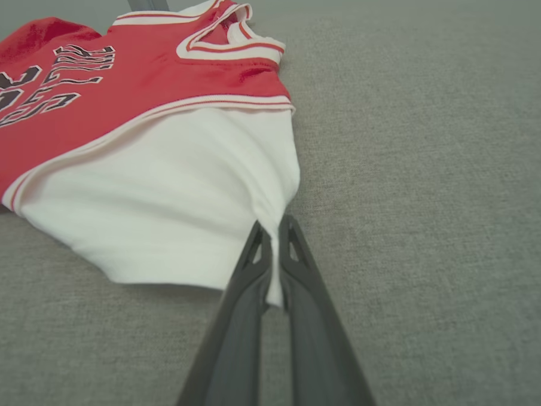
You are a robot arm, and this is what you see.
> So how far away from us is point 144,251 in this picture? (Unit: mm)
129
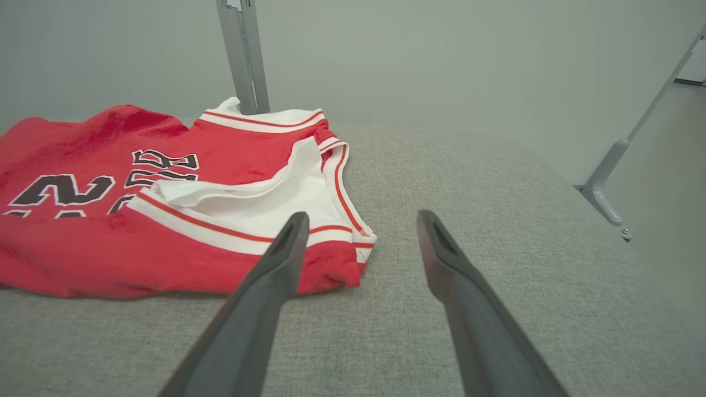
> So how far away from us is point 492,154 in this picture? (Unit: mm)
350
